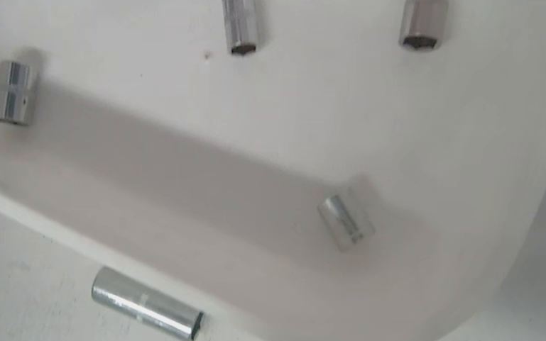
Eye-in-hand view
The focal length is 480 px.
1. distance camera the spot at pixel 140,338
194 mm.
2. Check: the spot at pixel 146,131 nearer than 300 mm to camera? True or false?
True.
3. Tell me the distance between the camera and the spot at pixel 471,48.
204 mm.
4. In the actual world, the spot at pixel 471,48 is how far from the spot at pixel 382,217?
69 mm.
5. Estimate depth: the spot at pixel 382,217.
197 mm.
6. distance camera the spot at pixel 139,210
201 mm.
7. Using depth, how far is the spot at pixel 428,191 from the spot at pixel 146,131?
117 mm.
